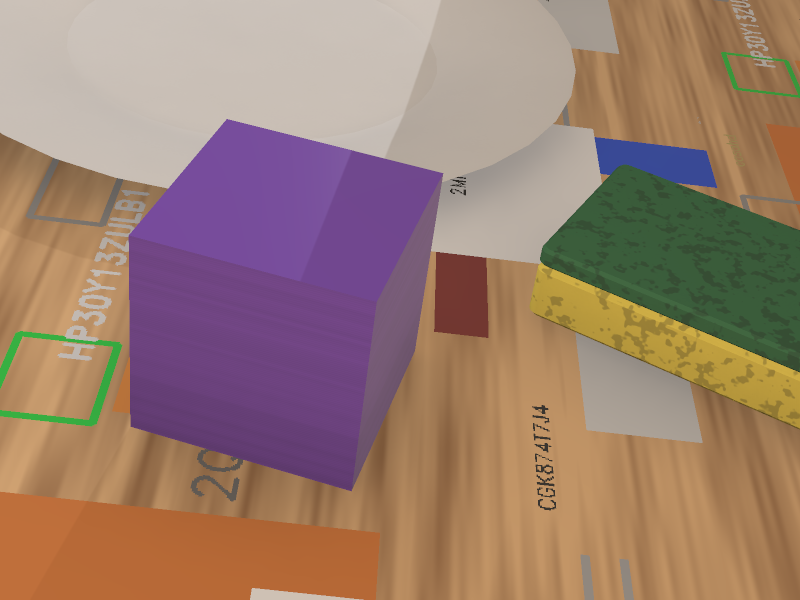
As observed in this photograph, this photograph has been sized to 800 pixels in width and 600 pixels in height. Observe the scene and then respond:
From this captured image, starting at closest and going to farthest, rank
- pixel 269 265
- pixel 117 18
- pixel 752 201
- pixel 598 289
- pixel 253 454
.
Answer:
1. pixel 269 265
2. pixel 253 454
3. pixel 598 289
4. pixel 752 201
5. pixel 117 18

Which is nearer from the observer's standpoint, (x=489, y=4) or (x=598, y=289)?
(x=598, y=289)

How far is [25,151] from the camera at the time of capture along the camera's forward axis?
1.448 ft

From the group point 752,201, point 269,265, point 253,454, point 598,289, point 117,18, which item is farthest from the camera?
point 117,18

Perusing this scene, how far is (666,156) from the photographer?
1.607 feet

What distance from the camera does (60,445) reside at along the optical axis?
0.34 metres

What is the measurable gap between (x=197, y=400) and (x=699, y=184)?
226mm

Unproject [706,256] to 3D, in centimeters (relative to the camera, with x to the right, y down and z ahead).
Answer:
(9.1, -1.3, 39.3)

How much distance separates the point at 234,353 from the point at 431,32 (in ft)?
0.84

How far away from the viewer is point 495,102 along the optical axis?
0.48 metres

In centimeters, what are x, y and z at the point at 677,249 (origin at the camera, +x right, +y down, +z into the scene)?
(8.3, -1.5, 39.4)

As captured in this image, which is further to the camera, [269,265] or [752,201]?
[752,201]

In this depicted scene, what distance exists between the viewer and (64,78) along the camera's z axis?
47.0 cm

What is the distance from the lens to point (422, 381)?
37.1cm

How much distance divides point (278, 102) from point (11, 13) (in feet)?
0.36

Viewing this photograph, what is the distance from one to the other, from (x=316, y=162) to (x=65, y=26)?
20.8 cm

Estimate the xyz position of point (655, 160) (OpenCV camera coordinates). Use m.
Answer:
(0.094, -0.051, 0.486)

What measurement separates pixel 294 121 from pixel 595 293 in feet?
0.47

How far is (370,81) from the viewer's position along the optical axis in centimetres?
50.1

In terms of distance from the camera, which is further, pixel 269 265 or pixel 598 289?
pixel 598 289

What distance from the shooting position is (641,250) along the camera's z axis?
0.39 m

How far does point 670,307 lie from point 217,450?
13.3 centimetres

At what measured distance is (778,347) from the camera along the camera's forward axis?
1.188 ft
